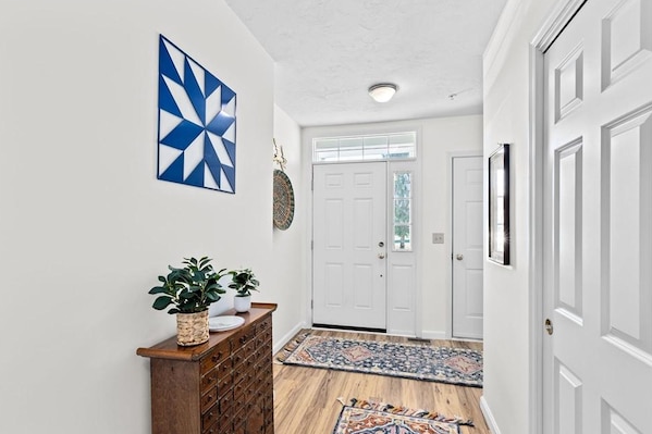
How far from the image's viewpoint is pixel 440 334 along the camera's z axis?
3930 millimetres

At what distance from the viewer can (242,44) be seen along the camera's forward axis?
6.99 feet

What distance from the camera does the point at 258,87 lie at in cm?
235

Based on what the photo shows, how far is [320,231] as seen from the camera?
4.31 m

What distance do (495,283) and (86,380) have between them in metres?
2.08

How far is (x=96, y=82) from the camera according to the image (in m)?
1.13

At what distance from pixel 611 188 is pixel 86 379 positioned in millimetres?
1677

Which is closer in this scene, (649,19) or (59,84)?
(649,19)

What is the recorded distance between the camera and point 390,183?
4.11 meters

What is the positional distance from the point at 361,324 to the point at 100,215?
11.6ft

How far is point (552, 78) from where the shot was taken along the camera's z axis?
1.41 metres

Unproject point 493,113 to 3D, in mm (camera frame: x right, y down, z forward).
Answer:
(1052, -648, 2181)

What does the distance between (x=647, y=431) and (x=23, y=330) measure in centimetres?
158

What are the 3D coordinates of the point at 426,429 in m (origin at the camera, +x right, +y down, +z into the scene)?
(0.64, 1.36, 2.19)

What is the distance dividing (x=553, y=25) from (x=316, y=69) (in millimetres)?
1774

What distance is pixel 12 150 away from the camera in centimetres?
88

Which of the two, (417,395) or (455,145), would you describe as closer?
(417,395)

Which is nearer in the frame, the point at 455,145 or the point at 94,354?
the point at 94,354

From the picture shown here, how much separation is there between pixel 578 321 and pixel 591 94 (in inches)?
29.4

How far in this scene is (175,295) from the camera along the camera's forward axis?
1.25 m

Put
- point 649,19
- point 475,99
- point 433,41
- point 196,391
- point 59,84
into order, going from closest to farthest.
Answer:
1. point 649,19
2. point 59,84
3. point 196,391
4. point 433,41
5. point 475,99

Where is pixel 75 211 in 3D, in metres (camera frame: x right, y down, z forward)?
(-0.76, -0.02, 1.04)

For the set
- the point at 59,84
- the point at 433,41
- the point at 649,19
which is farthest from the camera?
the point at 433,41
